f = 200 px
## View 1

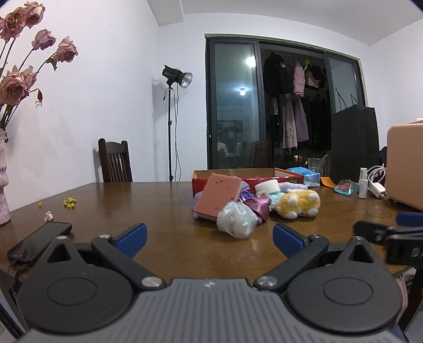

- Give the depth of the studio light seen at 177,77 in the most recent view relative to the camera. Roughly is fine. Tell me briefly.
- Estimated at 1766 mm.
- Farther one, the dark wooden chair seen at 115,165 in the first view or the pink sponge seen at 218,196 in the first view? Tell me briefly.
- the dark wooden chair
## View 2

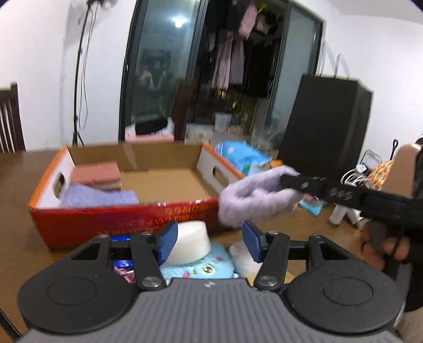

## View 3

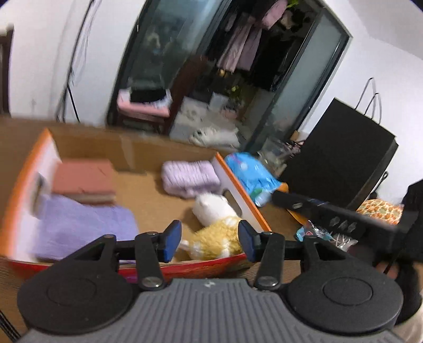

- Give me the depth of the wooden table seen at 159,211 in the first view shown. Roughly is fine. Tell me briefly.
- About 464 mm.
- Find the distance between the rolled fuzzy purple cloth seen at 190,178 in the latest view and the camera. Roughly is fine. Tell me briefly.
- That's 338 mm.
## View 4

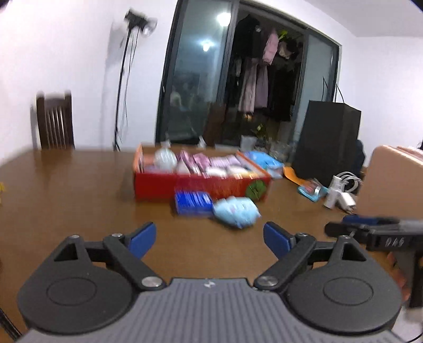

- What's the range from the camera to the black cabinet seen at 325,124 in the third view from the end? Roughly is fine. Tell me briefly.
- I'd say 453 mm.
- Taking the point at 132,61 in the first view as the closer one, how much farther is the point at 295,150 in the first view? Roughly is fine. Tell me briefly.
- Something like 2190 mm.
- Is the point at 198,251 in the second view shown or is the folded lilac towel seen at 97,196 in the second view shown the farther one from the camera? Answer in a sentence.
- The folded lilac towel seen at 97,196 in the second view shown sits farther back.
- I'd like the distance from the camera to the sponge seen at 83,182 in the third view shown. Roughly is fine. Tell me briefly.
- Somewhere near 230 mm.
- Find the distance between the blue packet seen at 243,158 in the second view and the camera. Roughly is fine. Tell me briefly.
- 474 mm from the camera.
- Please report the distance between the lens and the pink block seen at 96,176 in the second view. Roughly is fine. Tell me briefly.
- It's roughly 319 mm from the lens.
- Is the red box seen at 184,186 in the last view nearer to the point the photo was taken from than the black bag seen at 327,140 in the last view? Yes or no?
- Yes.
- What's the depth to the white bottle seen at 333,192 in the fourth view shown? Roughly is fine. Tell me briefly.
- Roughly 489 mm.
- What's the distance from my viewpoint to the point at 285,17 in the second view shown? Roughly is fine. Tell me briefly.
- Roughly 1644 mm.
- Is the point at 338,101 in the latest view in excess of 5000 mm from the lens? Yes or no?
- No.
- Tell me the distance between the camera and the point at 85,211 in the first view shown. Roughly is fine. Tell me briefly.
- Somewhere near 444 mm.
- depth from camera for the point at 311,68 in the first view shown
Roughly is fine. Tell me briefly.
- The depth is 2546 mm.
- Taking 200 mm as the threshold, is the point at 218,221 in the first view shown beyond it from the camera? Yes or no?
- Yes.
